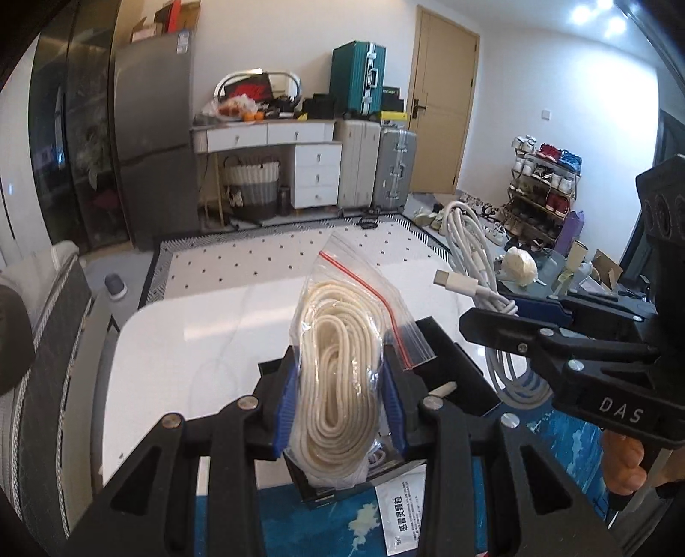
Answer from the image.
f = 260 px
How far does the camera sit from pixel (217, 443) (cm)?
6.0
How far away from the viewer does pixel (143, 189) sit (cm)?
139.6
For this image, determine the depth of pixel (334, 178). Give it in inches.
80.2
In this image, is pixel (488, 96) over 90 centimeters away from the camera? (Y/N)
Y
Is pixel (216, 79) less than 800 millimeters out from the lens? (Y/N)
N
